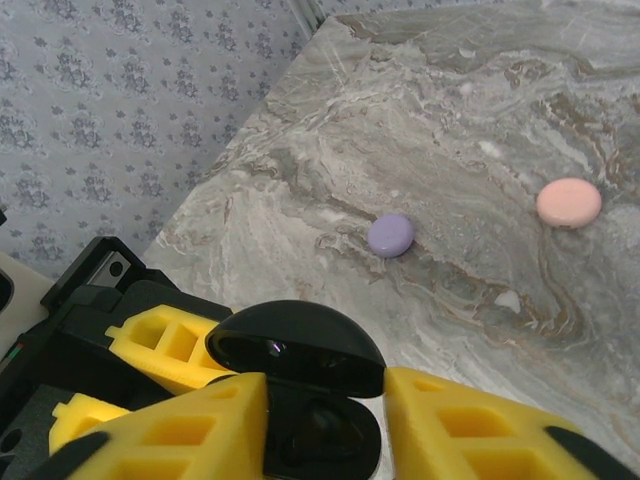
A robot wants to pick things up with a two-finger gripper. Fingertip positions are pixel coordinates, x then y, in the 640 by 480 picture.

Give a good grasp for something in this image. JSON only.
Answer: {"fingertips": [[524, 208], [615, 208]]}

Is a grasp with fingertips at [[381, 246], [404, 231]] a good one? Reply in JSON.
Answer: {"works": false, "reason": "too_narrow"}

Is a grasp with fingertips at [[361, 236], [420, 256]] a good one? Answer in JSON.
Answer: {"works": true}

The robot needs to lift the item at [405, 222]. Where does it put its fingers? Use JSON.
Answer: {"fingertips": [[364, 256], [421, 221]]}

